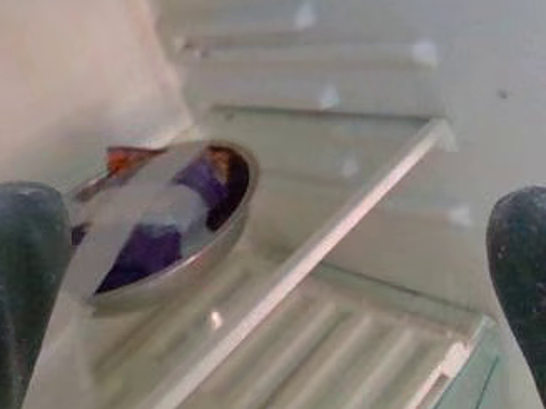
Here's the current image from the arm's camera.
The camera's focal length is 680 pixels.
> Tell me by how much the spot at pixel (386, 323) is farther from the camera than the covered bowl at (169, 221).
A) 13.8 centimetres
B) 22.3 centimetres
A)
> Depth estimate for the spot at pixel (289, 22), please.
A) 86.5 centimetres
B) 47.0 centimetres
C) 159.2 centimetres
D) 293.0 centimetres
B)
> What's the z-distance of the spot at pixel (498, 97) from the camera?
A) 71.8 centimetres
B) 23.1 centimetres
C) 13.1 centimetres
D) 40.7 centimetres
D)
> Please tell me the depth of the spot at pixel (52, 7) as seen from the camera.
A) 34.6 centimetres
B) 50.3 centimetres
B)
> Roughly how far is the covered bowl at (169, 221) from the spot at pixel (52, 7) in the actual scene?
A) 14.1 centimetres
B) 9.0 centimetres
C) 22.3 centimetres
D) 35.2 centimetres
C)
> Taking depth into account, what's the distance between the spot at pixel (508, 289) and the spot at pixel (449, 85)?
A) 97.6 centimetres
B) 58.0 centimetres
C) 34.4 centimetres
C)
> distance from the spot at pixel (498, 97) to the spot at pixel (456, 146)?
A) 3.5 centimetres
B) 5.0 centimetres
B)
